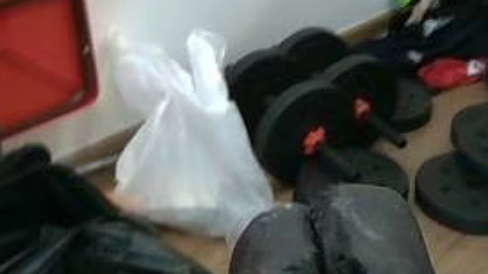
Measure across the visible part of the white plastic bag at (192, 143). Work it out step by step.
Real size ≈ 34.0 cm
Edges: (191, 32), (194, 230)
Apparent size = √((194 - 191)² + (230 - 32)²) = 198 px
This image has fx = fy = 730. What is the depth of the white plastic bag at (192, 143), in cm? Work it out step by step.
Distance from the camera = focal length · real size / apparent size = 730 · 34.0 / 198 = 125.4 cm
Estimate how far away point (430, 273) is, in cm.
8.1
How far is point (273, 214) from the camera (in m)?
0.095
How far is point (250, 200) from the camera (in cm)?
121.5
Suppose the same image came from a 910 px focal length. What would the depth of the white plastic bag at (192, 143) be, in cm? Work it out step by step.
Distance from the camera = focal length · real size / apparent size = 910 · 34.0 / 198 = 156.3 cm
